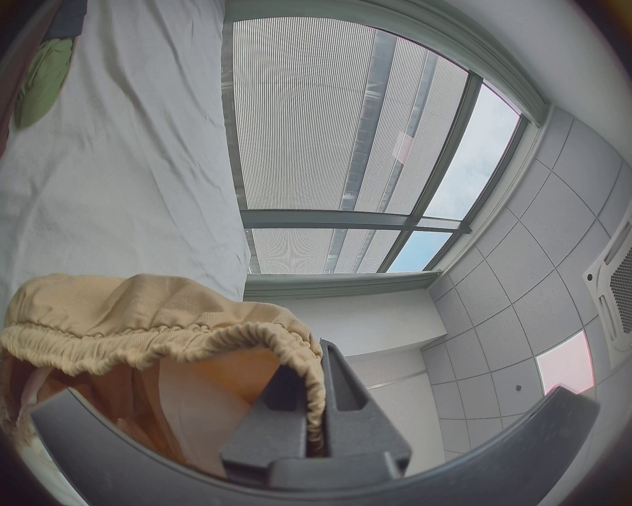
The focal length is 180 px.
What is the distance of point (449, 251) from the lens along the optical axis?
222.9cm

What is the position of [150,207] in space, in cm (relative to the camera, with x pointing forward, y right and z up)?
(33.9, -42.4, 11.5)

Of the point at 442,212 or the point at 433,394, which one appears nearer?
the point at 442,212

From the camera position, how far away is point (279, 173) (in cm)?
124.1

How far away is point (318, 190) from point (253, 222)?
595 mm

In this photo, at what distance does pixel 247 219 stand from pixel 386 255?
63.41 inches

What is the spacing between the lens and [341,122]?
99.7cm

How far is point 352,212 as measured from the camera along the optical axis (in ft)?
5.29

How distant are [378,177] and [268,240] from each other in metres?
1.11

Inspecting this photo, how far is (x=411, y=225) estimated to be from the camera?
1.65 metres

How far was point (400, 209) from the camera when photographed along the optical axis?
165.8 centimetres

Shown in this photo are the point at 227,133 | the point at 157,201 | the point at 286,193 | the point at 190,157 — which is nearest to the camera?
the point at 157,201

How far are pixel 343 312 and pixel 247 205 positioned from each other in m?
1.71

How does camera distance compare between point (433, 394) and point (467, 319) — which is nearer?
point (467, 319)

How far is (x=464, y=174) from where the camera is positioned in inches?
53.53

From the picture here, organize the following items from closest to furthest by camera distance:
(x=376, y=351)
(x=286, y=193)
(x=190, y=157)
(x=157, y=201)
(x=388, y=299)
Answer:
(x=157, y=201)
(x=190, y=157)
(x=286, y=193)
(x=376, y=351)
(x=388, y=299)

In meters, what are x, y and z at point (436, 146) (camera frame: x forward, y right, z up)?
(1.158, 1.005, 0.867)

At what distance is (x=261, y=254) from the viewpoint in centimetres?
173.0

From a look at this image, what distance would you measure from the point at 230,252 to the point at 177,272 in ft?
1.92

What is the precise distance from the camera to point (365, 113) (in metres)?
0.96

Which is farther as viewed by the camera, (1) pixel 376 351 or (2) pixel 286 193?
(1) pixel 376 351

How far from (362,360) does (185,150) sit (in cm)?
296.0

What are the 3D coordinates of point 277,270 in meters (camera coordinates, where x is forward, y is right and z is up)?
(1.952, -0.433, -0.195)
